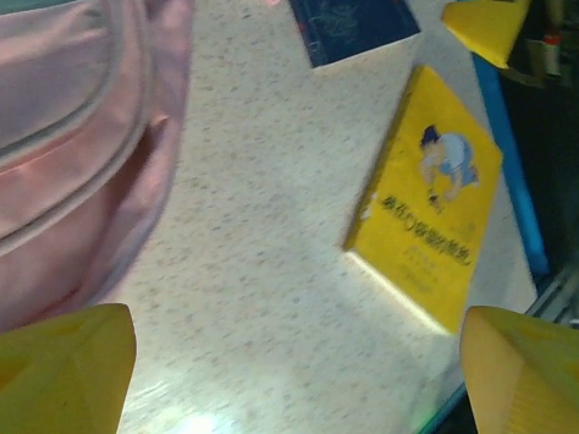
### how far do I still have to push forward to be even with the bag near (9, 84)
Approx. 101 mm

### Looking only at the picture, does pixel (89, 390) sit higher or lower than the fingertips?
Lower

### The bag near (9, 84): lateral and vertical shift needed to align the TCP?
Left by 109 mm / up by 16 mm

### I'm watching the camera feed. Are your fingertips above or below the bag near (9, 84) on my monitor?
Below

